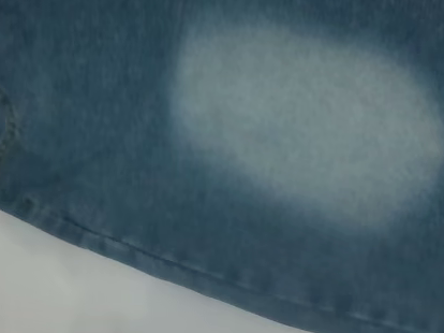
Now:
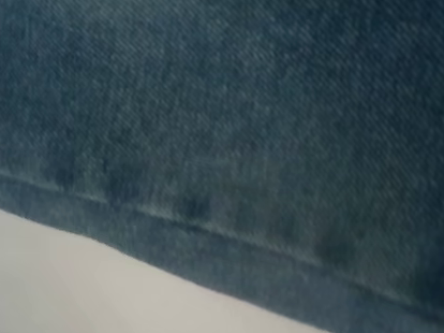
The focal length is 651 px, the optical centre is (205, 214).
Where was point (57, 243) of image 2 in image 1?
out of view
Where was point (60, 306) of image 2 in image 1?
out of view
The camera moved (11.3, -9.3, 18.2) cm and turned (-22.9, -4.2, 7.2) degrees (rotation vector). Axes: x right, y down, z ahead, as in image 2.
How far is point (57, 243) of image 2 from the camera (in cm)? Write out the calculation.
Match in image 1: out of view, so can't triangulate
Depth by eye ≈ 20.4 cm
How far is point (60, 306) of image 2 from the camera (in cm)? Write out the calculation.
Match in image 1: out of view, so can't triangulate
Depth by eye ≈ 21.3 cm
